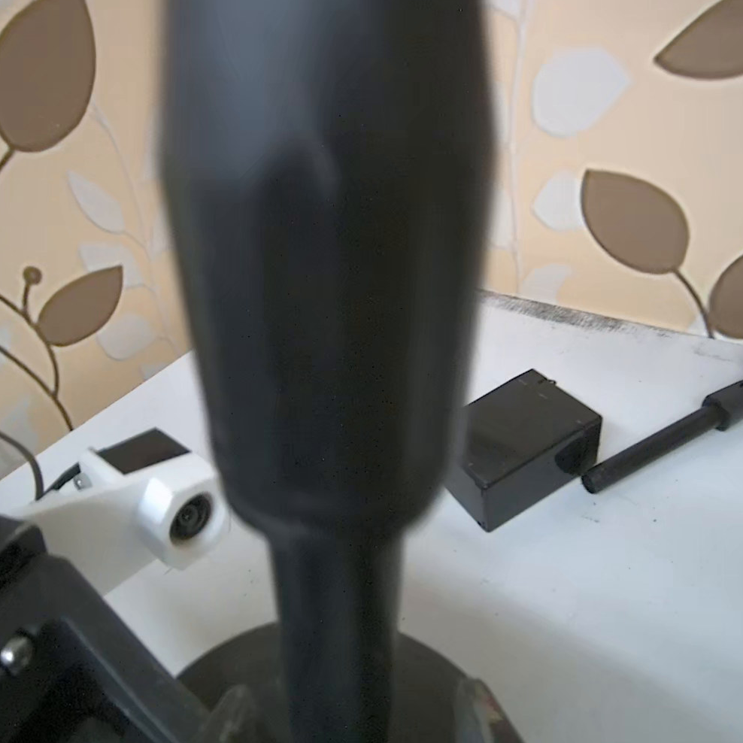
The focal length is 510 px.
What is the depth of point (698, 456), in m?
0.367
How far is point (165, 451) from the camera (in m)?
0.213
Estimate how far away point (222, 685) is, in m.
0.141
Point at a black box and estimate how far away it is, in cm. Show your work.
Position in the image: (534, 432)
Edges: (487, 393), (549, 493)
Apparent size = sqrt((549 - 487)**2 + (493 - 393)**2) = 118 px
Real size ~ 8.2 cm
Depth = focal length * real size / apparent size = 510 * 8.2 / 118 = 35.4 cm
